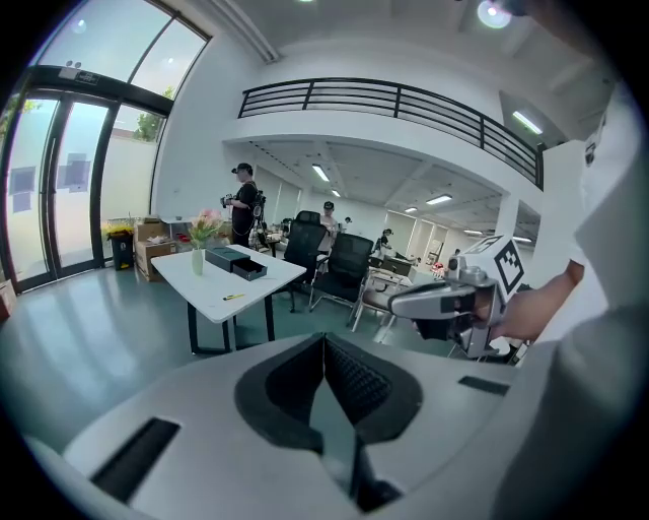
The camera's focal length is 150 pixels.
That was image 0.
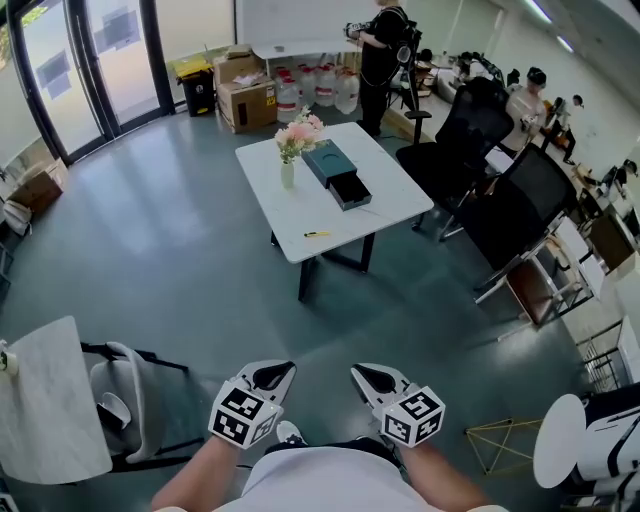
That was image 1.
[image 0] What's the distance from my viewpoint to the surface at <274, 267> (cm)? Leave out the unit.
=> 96
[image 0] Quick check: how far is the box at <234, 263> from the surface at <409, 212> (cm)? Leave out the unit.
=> 520
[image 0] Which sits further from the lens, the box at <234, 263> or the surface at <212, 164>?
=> surface at <212, 164>
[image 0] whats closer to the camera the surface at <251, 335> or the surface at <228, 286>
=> surface at <228, 286>
